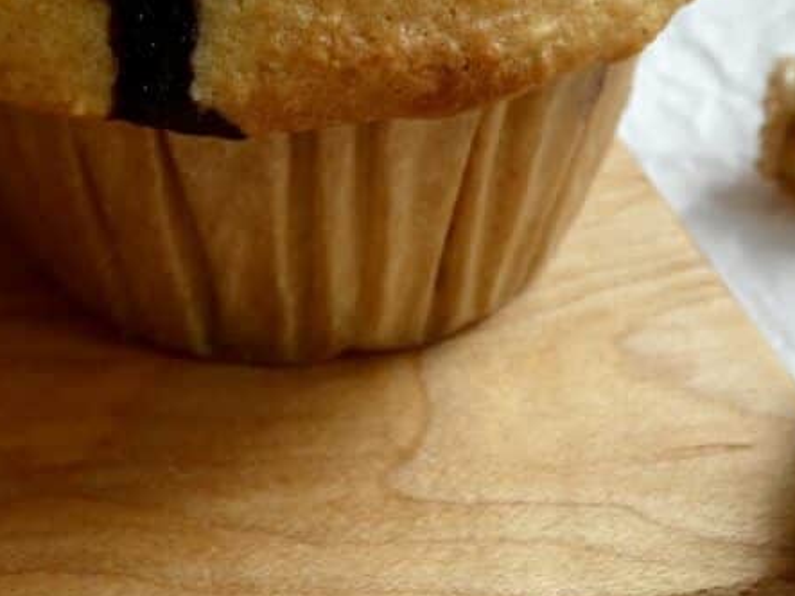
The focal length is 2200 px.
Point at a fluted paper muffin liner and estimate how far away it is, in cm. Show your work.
Pixel: (302, 221)
Endpoints: (22, 232), (584, 198)
Size in the image = √((584 - 22)² + (232 - 198)²) = 563 px
Actual size ≈ 5.3 cm
Depth = focal length × actual size / size in the image = 2200 × 5.3 / 563 = 20.7 cm
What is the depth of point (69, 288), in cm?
22.0
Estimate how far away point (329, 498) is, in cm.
19.6
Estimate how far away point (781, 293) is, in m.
0.246
